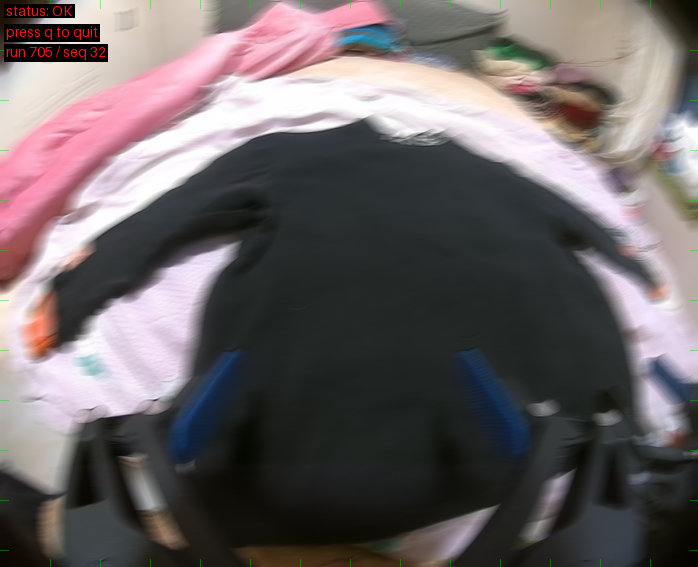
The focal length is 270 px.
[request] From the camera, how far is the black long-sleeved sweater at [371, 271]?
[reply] About 20.4 cm.
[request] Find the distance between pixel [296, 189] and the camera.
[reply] About 25.5 cm.
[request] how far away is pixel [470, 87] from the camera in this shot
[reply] About 94.3 cm.
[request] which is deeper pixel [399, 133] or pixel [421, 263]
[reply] Pixel [399, 133].
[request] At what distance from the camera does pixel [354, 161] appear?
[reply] About 29.4 cm.
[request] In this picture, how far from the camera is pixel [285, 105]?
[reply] About 40.4 cm.
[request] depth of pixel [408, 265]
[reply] About 21.2 cm.
